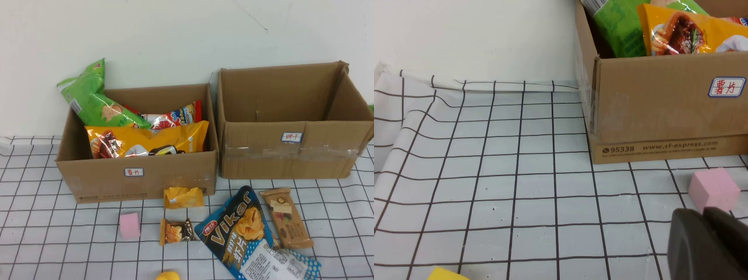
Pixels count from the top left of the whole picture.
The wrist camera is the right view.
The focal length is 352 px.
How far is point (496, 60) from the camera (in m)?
0.60
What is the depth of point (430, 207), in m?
0.42
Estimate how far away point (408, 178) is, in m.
0.46
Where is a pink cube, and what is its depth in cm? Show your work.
Pixel: (714, 190)
Edges: (687, 191), (739, 189)
Size in pixels = √((739 - 687)² + (191 - 189)²) = 52 px
Actual size ≈ 5.6 cm
Distance = focal length · actual size / size in pixels = 352 · 5.6 / 52 = 37.9 cm
